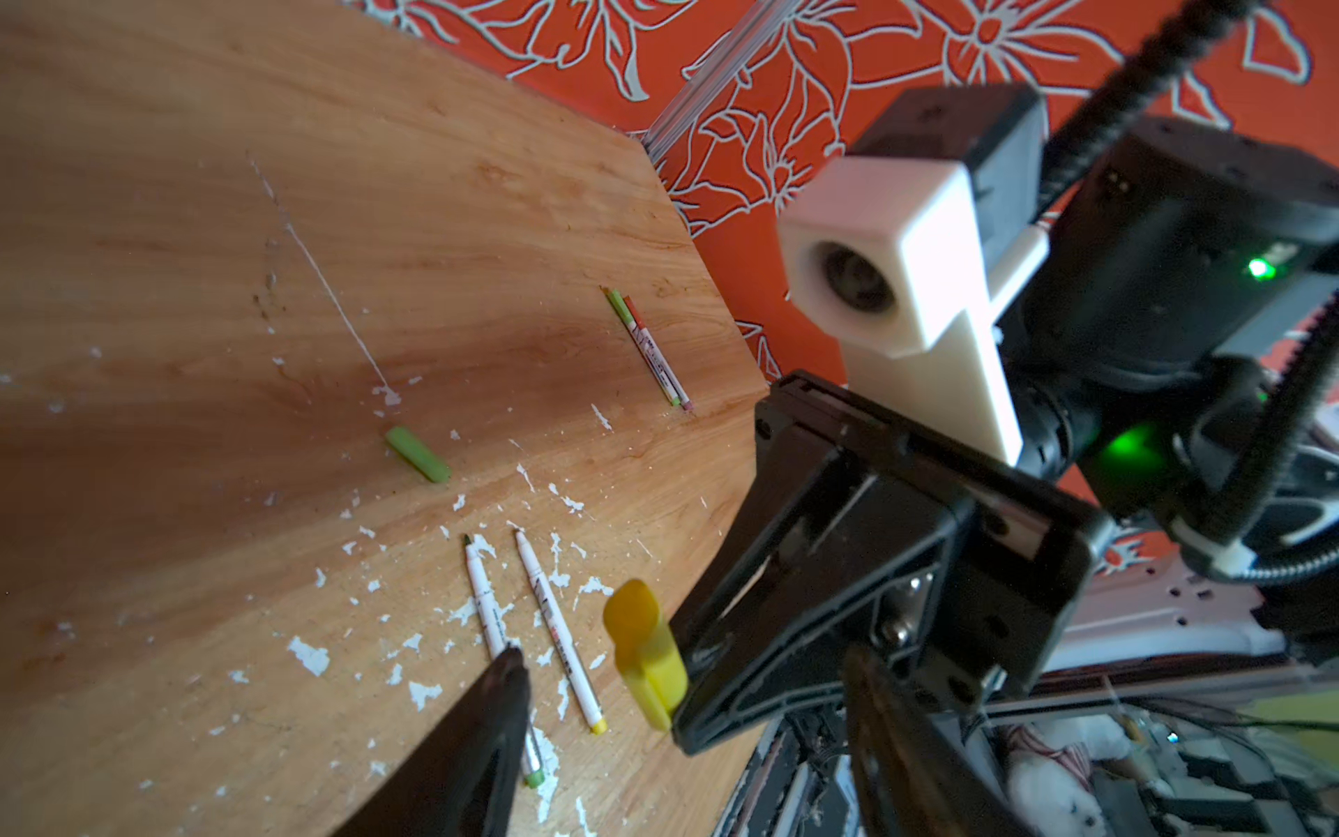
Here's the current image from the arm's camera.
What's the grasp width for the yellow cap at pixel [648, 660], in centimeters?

1.3 centimetres, roughly.

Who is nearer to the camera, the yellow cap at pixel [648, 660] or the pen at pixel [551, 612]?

Should be the yellow cap.

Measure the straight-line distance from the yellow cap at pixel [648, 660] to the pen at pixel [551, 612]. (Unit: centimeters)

~24.0 centimetres

